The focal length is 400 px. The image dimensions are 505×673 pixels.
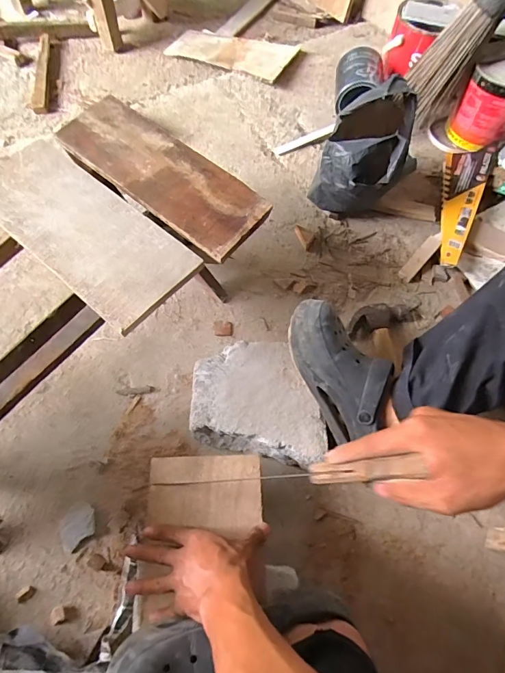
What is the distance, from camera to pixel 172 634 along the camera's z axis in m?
0.404

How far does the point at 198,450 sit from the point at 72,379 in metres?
0.247

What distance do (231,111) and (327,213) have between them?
1.222 ft

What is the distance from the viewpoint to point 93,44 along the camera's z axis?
108.5 cm

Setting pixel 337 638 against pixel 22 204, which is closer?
pixel 337 638

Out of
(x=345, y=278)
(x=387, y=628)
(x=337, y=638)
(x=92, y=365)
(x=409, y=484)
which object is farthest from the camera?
(x=345, y=278)

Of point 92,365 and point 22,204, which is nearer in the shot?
point 22,204

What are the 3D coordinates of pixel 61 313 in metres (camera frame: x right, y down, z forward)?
(-0.288, -0.034, 0.601)

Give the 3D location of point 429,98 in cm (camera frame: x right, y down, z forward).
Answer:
(37.5, -50.5, 84.8)

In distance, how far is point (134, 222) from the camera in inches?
21.97

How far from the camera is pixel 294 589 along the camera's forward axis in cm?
50.0

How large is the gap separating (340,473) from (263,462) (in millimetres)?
290

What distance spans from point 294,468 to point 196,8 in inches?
50.97

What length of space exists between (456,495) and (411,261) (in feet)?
1.868

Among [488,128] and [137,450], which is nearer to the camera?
[137,450]

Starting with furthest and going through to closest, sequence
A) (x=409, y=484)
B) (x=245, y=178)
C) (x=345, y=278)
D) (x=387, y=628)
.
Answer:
(x=245, y=178) → (x=345, y=278) → (x=387, y=628) → (x=409, y=484)

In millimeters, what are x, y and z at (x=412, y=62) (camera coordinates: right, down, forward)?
(357, -610, 889)

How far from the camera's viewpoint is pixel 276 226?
2.681 ft

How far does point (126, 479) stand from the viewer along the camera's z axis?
0.615 m

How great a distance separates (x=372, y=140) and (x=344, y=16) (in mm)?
745

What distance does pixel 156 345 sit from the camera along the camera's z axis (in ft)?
2.316

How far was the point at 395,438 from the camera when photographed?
0.315 m

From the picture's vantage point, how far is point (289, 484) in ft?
2.043
